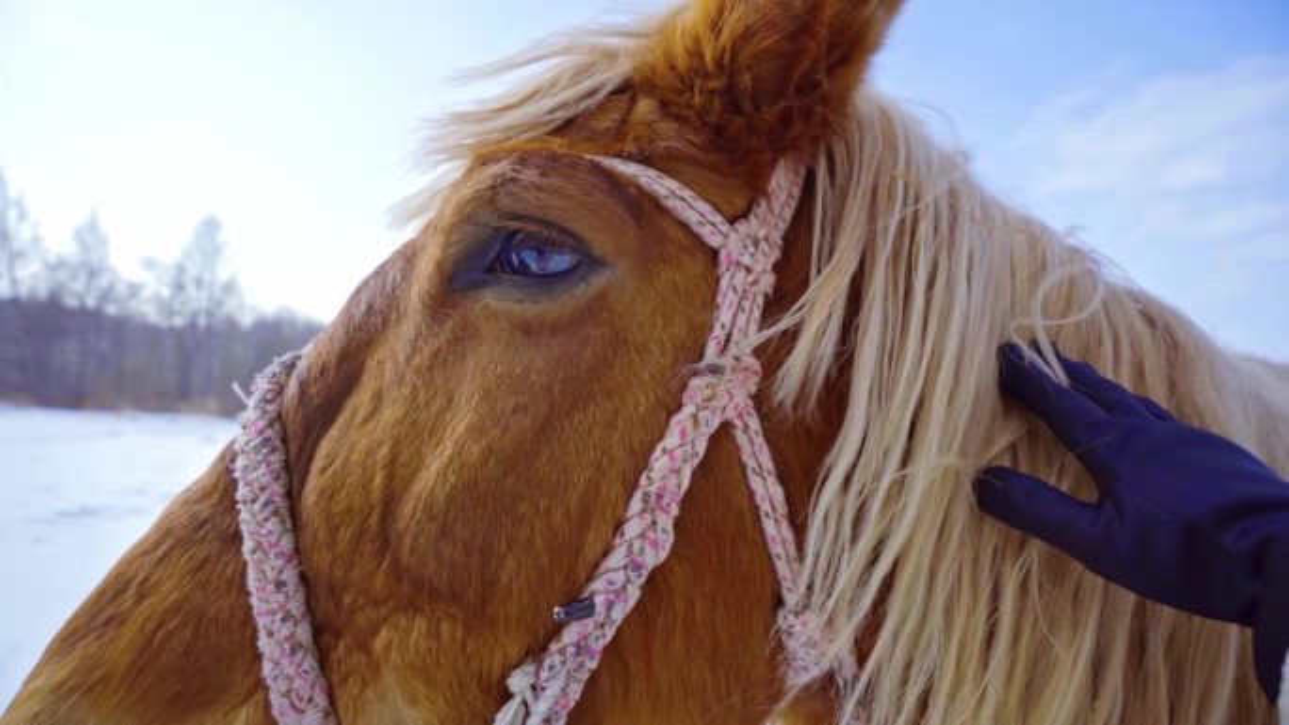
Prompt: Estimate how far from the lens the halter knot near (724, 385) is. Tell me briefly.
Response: 0.424 metres.

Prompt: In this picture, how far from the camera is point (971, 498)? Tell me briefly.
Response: About 0.402 metres.

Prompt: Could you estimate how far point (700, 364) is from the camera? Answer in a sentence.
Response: I'd estimate 0.429 metres.

